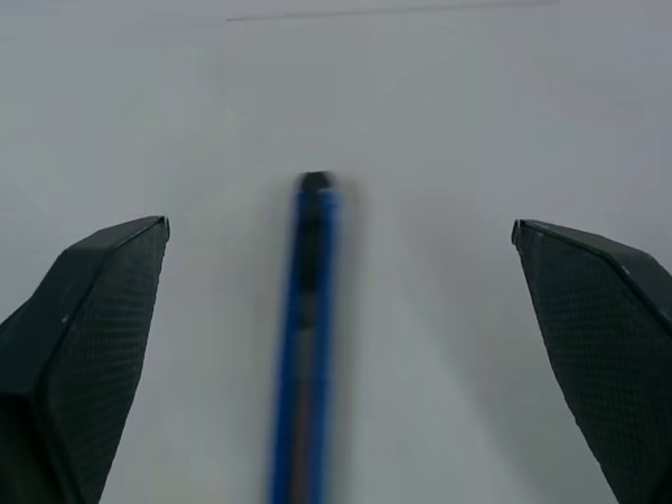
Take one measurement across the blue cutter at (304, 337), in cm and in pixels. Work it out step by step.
Real size ≈ 1.5 cm
Edges: (282, 336), (330, 340)
Size in the image = √((330 − 282)² + (340 − 336)²) = 48 px
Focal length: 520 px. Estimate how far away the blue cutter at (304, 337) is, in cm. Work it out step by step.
Depth = focal length × real size ÷ size in the image = 520 × 1.5 ÷ 48 = 16.2 cm
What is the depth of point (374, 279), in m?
0.163
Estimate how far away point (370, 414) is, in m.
0.140
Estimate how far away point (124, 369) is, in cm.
7.7
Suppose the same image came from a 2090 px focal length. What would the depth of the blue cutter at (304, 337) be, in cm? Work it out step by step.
Depth = focal length × real size ÷ size in the image = 2090 × 1.5 ÷ 48 = 65.3 cm
